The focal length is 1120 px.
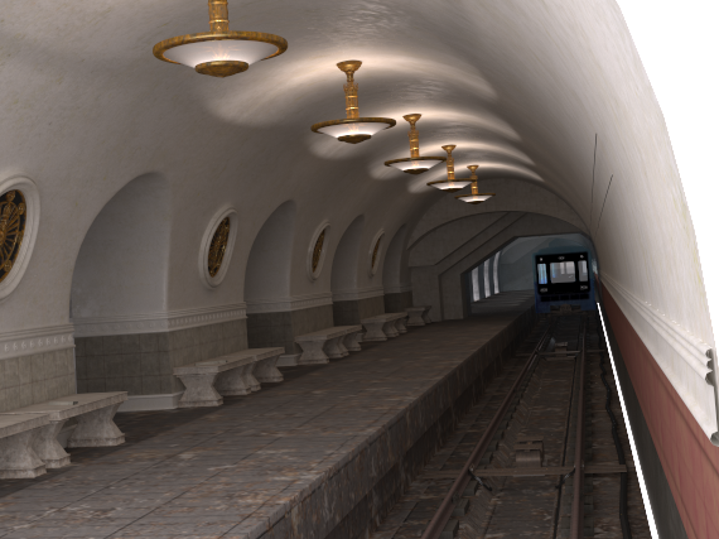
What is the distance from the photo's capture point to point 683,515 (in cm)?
504

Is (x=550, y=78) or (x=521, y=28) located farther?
(x=550, y=78)

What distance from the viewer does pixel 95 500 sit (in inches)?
325

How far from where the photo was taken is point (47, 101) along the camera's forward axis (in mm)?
9592

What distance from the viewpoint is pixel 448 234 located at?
108 feet

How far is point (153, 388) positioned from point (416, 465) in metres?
3.46

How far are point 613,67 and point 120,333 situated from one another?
36.9ft

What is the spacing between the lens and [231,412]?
13.4 meters

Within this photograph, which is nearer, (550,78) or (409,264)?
(550,78)

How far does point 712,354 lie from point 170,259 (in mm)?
11648

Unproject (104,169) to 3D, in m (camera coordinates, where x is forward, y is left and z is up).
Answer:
(11.47, 2.63, 1.03)

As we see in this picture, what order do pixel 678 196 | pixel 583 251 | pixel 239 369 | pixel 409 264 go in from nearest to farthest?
pixel 678 196 → pixel 239 369 → pixel 409 264 → pixel 583 251

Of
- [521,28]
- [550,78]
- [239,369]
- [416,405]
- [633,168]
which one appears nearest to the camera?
[633,168]

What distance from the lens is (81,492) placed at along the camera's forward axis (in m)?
8.62

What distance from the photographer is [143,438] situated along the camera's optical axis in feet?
37.9

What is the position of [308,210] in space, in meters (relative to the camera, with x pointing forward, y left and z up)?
(20.01, 0.92, 1.06)

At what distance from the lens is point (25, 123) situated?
953 cm

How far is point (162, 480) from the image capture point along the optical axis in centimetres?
893

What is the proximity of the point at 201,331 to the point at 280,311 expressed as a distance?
4.76 metres

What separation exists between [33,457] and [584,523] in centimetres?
505

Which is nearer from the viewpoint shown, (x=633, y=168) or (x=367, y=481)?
(x=633, y=168)

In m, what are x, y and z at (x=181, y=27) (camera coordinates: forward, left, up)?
(9.99, 1.61, 2.19)

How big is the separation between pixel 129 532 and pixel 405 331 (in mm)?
21850
